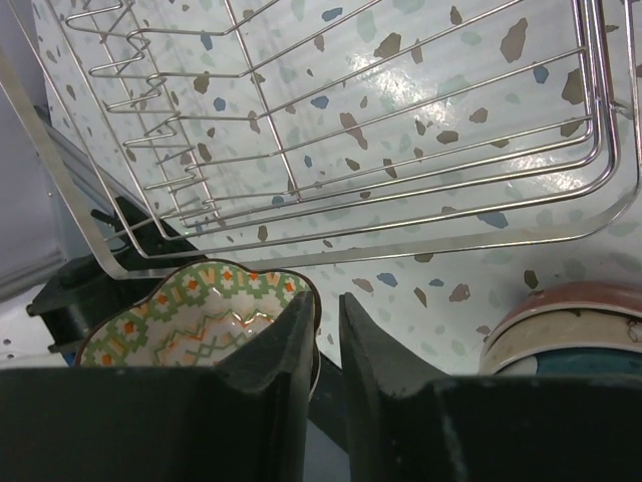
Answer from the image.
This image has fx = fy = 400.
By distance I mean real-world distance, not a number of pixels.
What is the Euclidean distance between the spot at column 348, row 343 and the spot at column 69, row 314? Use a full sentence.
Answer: Taking depth into account, the spot at column 348, row 343 and the spot at column 69, row 314 are 15.5 inches apart.
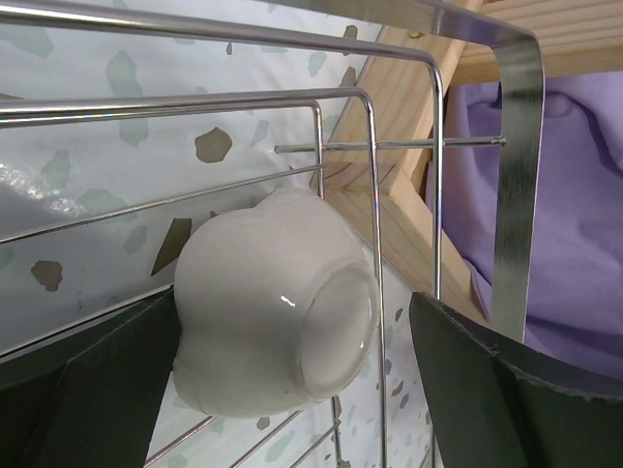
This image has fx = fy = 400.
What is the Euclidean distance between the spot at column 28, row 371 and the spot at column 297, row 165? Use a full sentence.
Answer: Taking depth into account, the spot at column 28, row 371 and the spot at column 297, row 165 are 6.2 inches apart.
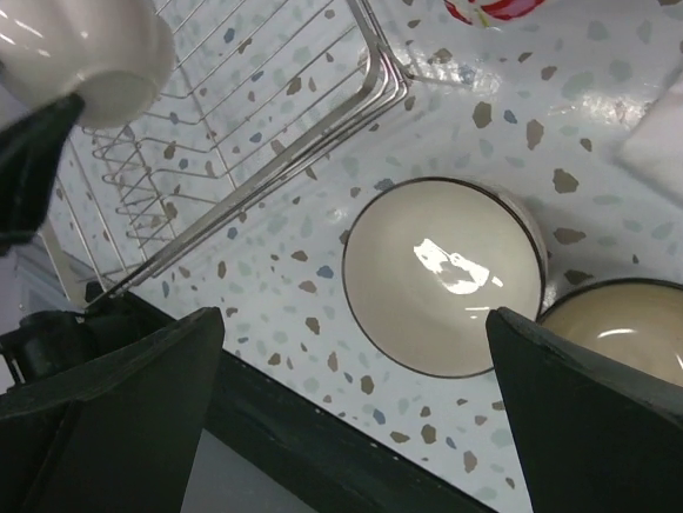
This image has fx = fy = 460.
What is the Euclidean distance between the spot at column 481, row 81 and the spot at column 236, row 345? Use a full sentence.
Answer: Taking depth into account, the spot at column 481, row 81 and the spot at column 236, row 345 are 14.3 inches apart.
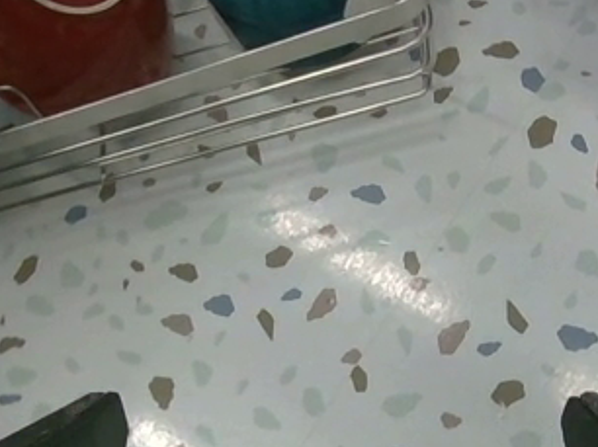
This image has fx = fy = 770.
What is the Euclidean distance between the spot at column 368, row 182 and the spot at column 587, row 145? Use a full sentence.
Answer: Taking depth into account, the spot at column 368, row 182 and the spot at column 587, row 145 are 4.6 inches apart.
